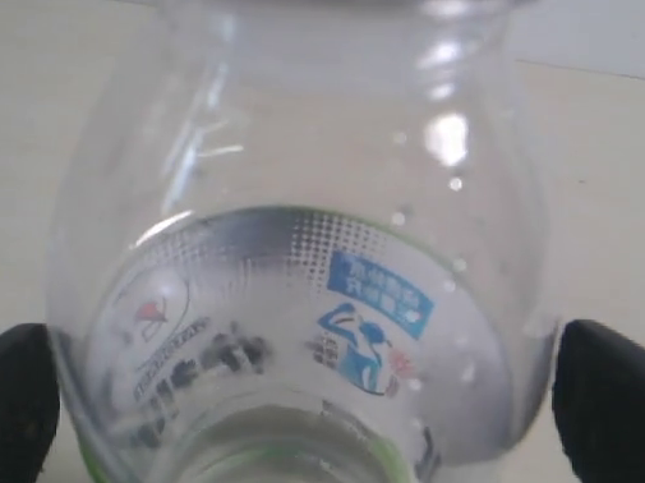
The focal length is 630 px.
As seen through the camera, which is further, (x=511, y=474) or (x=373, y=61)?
(x=373, y=61)

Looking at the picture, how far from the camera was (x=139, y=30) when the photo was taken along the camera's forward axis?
1.495 feet

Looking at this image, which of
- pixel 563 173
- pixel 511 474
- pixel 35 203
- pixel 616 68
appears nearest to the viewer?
pixel 511 474

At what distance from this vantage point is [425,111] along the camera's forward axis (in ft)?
1.32

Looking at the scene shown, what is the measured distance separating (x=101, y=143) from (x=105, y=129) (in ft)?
0.05

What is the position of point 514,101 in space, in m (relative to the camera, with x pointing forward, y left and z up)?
(0.425, -0.129, 0.095)

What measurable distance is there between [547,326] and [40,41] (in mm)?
383

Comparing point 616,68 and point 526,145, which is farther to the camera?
point 616,68

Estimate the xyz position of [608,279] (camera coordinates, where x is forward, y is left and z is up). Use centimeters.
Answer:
(32.4, -14.2, -1.8)

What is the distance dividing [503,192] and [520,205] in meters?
0.01

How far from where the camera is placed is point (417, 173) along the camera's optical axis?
1.186 feet

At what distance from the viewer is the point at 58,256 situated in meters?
0.30

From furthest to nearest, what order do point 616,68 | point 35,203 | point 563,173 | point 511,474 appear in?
1. point 616,68
2. point 563,173
3. point 35,203
4. point 511,474

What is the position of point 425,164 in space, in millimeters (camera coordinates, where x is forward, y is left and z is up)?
(368, -61, 45)

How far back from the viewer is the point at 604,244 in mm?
342

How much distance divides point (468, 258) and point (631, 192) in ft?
0.42

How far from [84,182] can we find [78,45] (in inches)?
6.29

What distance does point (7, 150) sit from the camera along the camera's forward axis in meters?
0.35

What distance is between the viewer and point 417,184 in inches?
13.95

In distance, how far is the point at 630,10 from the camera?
1.445ft

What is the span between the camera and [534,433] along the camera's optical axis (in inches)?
10.15

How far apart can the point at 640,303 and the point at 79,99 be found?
1.116 feet
